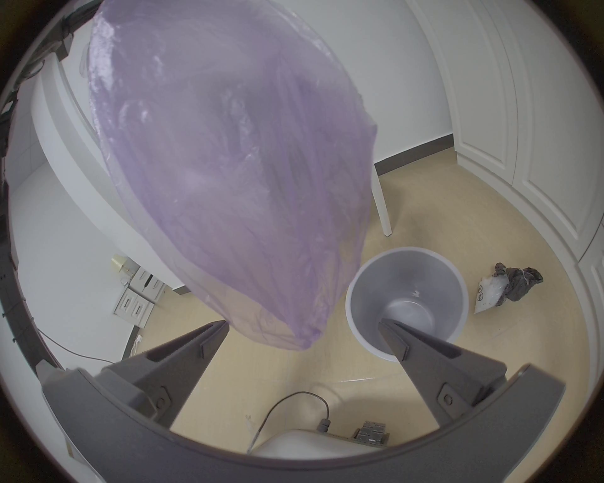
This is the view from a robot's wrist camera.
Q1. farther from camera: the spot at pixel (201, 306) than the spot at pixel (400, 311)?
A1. Yes.

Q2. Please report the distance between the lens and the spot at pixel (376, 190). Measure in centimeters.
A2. 50.0

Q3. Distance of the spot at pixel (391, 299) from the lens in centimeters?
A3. 44.1

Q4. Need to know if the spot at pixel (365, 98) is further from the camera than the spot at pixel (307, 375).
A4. Yes.

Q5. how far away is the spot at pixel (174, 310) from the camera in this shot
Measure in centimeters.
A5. 121.1

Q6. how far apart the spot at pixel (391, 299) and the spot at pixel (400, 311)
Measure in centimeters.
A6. 5.2

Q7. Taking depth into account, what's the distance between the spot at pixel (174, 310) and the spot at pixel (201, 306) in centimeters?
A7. 54.8

